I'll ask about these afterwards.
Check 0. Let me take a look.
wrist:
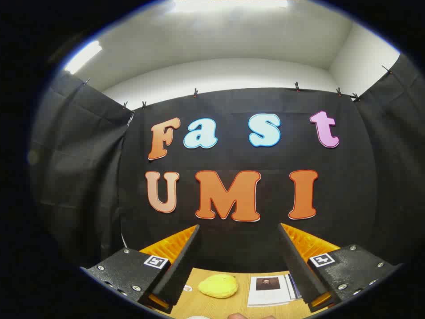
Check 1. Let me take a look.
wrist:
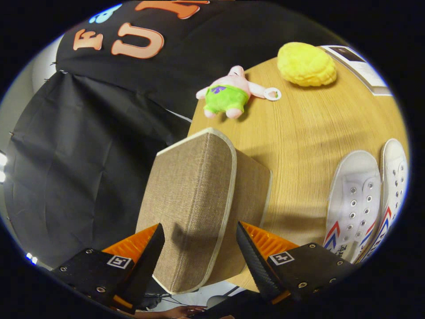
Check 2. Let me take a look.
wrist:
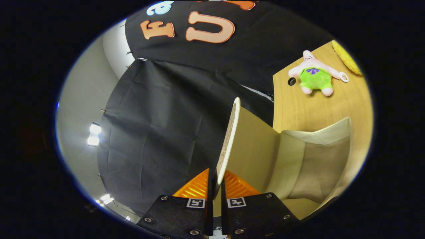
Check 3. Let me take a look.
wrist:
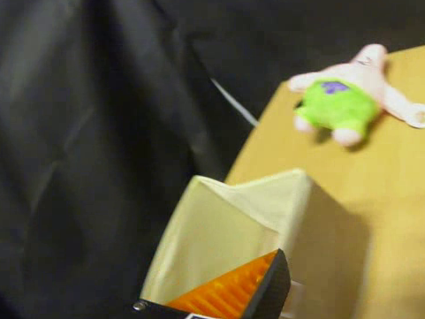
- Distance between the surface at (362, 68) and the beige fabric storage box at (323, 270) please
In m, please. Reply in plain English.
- distance from the surface at (362, 68) to the beige fabric storage box at (323, 270) is roughly 0.388 metres
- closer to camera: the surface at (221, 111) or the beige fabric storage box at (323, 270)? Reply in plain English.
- For the surface at (221, 111) versus the beige fabric storage box at (323, 270), closer to the camera is the beige fabric storage box at (323, 270).
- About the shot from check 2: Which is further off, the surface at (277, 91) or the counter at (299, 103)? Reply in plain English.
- In terms of distance to the camera, between the surface at (277, 91) and the counter at (299, 103) the larger belongs to the surface at (277, 91).
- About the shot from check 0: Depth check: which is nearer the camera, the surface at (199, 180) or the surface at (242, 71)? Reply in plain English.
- Of the surface at (199, 180) and the surface at (242, 71), nearest the camera position is the surface at (199, 180).
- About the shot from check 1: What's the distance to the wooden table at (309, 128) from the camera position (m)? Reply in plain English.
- The camera sees the wooden table at (309, 128) at a depth of 0.256 metres.
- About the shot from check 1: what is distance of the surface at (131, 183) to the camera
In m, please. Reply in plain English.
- The scene depth at the surface at (131, 183) is 0.821 metres.
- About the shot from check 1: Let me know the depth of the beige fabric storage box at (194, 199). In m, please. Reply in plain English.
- The distance between the lens and the beige fabric storage box at (194, 199) is 0.170 metres.
